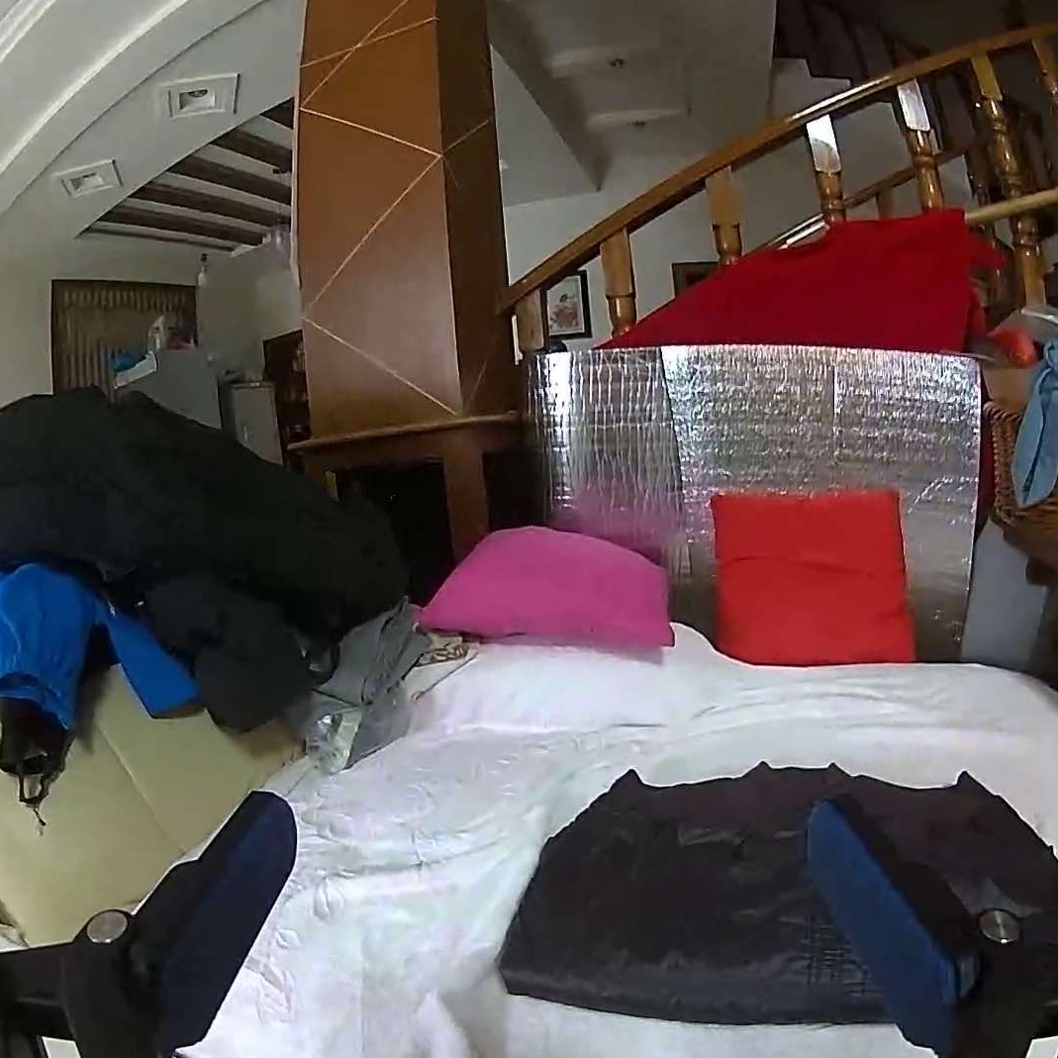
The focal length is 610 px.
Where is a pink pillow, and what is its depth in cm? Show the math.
Position in the image: (558, 587)
Edges: (450, 576), (666, 594)
Span in pixels = √((666 − 450)² + (594 − 576)²) = 217 px
True span ≈ 35.8 cm
Distance from the camera = focal length × true span / span in pixels = 610 × 35.8 / 217 = 100.6 cm
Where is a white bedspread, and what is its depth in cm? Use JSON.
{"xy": [371, 998], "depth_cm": 44.6}
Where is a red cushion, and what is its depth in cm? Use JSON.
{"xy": [811, 573], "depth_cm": 109.9}
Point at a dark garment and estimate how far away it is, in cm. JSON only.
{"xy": [674, 904], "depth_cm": 45.9}
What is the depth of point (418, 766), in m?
0.829
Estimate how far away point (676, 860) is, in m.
0.516
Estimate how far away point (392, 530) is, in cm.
114.1
